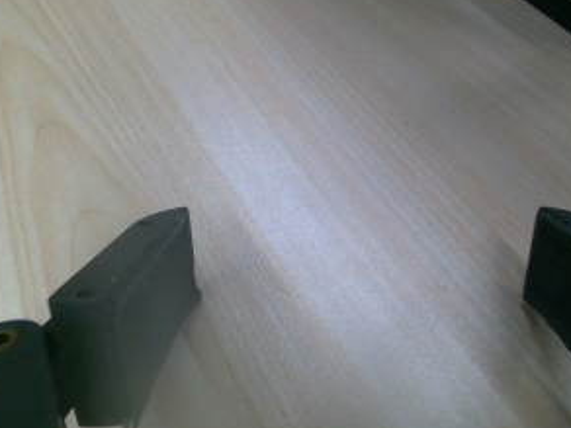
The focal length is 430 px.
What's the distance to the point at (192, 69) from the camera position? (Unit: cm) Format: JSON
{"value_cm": 14.2}
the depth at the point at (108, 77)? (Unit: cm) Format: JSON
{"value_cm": 14.3}
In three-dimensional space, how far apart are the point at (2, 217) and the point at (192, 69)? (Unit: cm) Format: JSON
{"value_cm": 7.0}
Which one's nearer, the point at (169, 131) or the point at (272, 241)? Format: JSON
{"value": "point at (272, 241)"}
